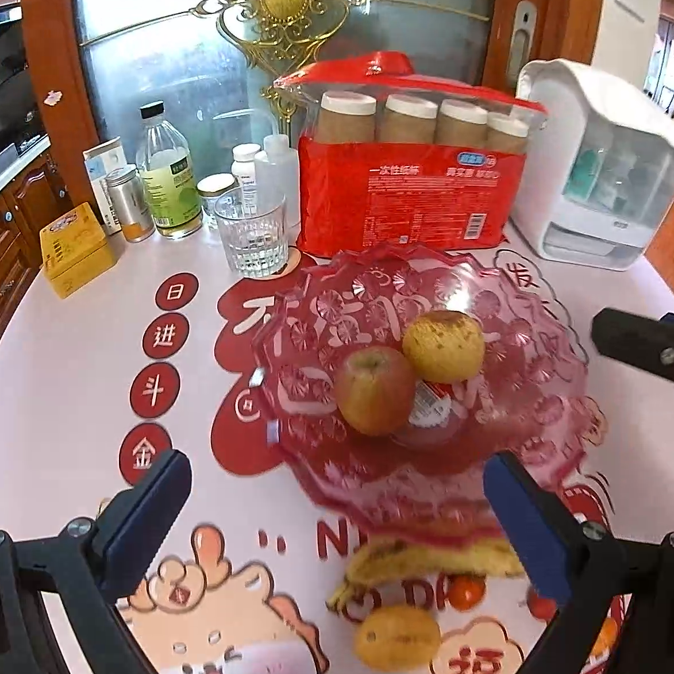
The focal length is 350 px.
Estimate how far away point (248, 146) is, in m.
0.42
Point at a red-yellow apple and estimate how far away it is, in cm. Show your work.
Position in the image: (374, 382)
Endpoints: (367, 435), (380, 345)
Size in the image = √((380 − 367)² + (435 − 345)²) = 91 px
True size ≈ 7.0 cm
Depth = focal length × true size ÷ size in the image = 350 × 7.0 ÷ 91 = 26.9 cm
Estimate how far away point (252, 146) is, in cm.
41.9
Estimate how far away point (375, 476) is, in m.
0.24
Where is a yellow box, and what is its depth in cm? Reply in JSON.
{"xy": [77, 253], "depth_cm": 37.5}
